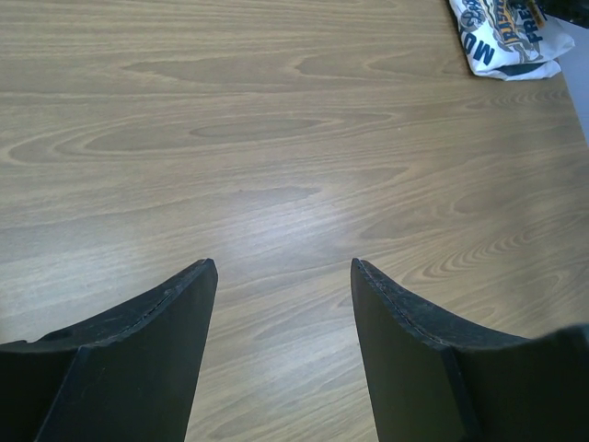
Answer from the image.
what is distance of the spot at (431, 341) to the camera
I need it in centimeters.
6.4cm
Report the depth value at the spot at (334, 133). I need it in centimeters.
43.1cm
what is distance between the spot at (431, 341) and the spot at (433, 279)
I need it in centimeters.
41.3cm
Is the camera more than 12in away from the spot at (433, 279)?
yes
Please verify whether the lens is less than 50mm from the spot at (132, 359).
no
